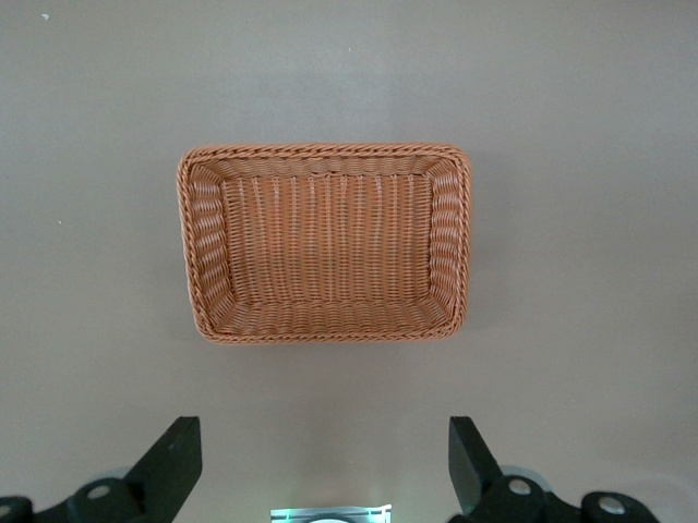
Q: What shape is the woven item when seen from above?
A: Rectangular with rounded corners
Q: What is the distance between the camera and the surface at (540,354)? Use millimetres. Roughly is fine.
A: around 620mm
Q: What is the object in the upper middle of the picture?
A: A woven basket
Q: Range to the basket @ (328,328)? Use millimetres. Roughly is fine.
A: around 549mm
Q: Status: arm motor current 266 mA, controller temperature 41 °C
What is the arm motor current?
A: 266 mA
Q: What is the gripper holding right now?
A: Nothing
